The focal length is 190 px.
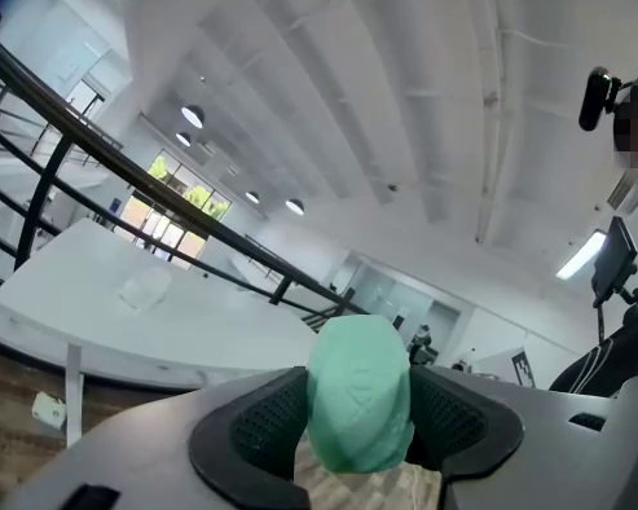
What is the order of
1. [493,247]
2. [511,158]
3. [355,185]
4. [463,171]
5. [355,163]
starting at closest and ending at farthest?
[511,158], [463,171], [493,247], [355,163], [355,185]

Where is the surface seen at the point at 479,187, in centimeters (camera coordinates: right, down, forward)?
(261.6, -122.0, 254.2)

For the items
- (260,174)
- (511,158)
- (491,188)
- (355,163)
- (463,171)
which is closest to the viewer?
(511,158)

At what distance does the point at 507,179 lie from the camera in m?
1.910

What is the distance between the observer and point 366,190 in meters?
5.538

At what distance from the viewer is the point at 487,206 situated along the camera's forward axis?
2.579m

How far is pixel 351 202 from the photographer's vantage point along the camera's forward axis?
633.7 centimetres

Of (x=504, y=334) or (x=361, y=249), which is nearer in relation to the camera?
(x=504, y=334)

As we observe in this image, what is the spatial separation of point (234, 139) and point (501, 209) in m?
7.799

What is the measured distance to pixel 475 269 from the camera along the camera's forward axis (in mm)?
3314

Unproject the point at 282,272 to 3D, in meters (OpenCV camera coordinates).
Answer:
(-0.270, 0.127, 1.461)

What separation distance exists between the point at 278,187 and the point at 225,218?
245.3 cm

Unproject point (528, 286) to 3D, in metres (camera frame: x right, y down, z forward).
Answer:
(4.094, 0.549, 2.499)

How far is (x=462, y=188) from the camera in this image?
3.019 metres

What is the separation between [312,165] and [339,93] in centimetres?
254.6

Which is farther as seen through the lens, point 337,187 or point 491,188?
point 337,187

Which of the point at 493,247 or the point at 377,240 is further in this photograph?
the point at 377,240

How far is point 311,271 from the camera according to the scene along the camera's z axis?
20.121ft

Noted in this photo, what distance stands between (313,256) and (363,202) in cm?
234.1

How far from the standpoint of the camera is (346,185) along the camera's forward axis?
5.993m

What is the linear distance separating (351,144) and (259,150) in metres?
3.616

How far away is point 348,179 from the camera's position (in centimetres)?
558.8

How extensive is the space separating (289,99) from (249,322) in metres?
4.980
